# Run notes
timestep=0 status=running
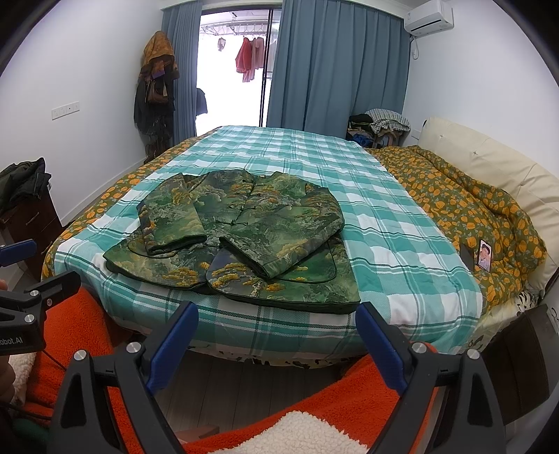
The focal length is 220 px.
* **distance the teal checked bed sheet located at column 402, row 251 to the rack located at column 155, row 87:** 107.7 inches
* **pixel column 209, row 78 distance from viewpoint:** 106.7 inches
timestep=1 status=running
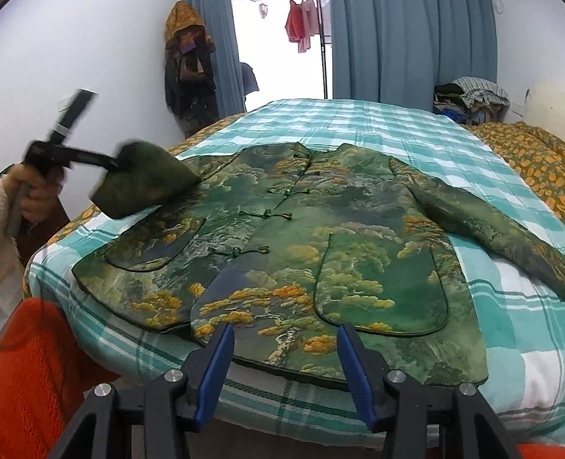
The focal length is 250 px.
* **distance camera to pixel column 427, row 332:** 7.0 inches
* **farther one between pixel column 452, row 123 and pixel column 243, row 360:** pixel column 452, row 123
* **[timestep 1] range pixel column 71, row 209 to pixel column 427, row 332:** 81.0 inches
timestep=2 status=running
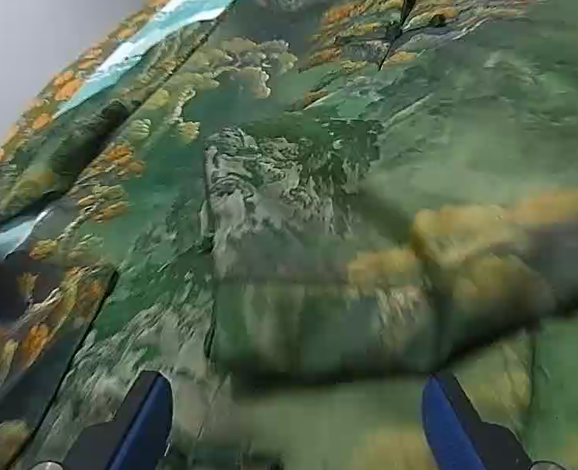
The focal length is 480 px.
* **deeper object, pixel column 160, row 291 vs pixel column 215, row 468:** pixel column 160, row 291
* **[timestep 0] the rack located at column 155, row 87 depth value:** 66.0 inches
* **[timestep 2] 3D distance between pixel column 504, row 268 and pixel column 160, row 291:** 5.6 inches
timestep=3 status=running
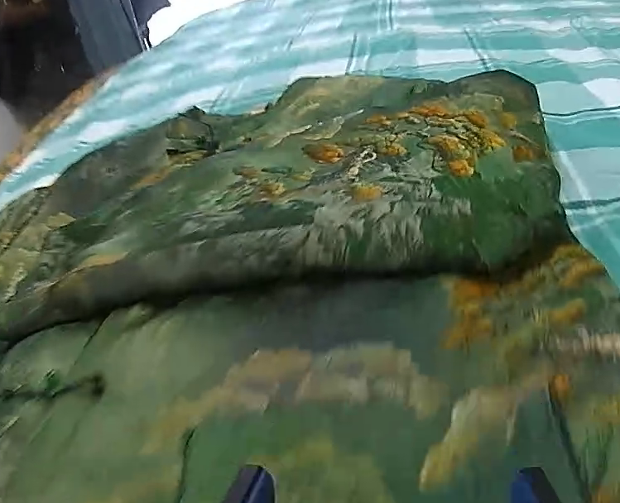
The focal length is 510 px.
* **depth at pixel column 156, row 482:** 6.7 inches
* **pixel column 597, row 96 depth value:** 17.4 inches
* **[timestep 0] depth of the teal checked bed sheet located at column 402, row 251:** 21.7 inches
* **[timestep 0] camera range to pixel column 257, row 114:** 102.4 inches
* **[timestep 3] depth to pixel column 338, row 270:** 9.9 inches
